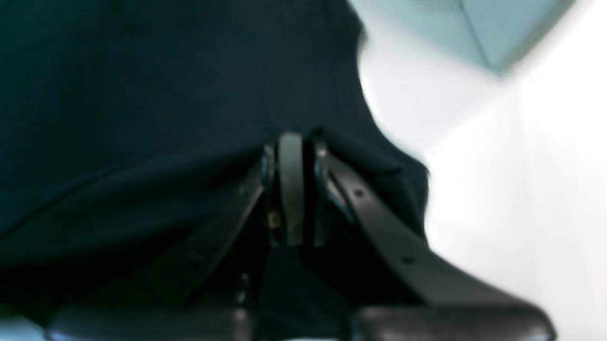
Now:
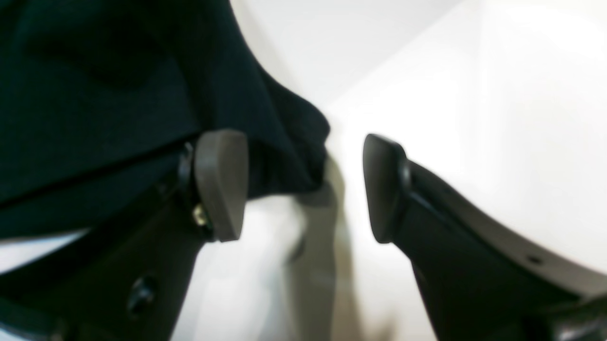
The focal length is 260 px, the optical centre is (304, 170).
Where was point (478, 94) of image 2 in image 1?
[513, 134]
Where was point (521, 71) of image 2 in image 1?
[539, 121]
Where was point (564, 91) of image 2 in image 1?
[569, 134]
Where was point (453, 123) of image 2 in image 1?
[498, 152]
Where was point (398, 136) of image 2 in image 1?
[463, 159]
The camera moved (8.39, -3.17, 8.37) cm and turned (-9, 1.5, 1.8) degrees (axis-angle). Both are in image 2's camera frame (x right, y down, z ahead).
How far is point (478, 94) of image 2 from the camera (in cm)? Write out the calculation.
Match in image 1: (513, 134)
Lens distortion: small
Without the rotation = (513, 134) rotated by (9, -1.5, -1.8) degrees = (507, 86)
Disparity in x = 507 - 478 = 29 px
Pixels from centre = 507 - 304 = 203 px
Depth = (focal length * move right - pixels from centre * move ahead) / disparity = (260 * 8.39 - 203 * 8.37) / 29 = (2181.4 - 1699.11) / 29 = 482.29 / 29 = 16.6 cm
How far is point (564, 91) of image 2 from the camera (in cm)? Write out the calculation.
Match in image 1: (569, 134)
Lens distortion: small
Without the rotation = (569, 134) rotated by (9, -1.5, -1.8) degrees = (563, 84)
Disparity in y = 84 - 91 = -7 px, too small to triangulate
Estimated depth: about 16.3 cm
